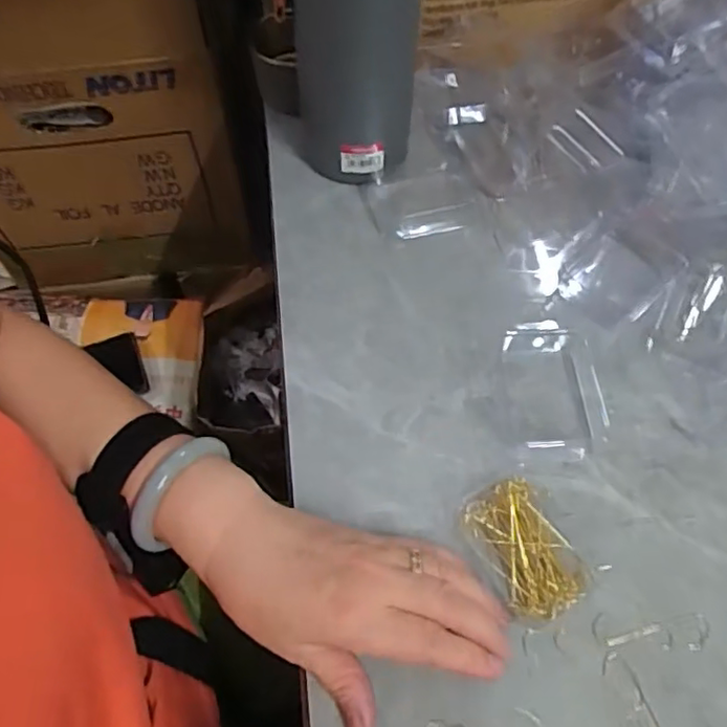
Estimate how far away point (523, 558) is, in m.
0.34
